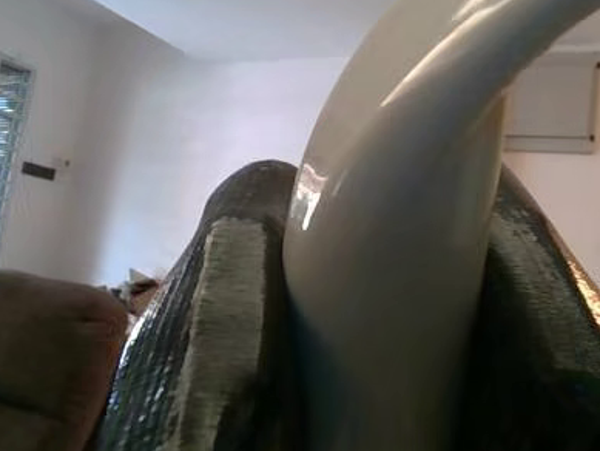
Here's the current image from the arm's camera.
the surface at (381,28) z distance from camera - 6.2 cm
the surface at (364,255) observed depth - 6.0 cm
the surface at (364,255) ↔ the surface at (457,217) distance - 0.9 cm
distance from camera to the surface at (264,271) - 6.5 cm
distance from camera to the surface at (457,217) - 5.9 cm
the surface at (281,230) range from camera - 6.8 cm
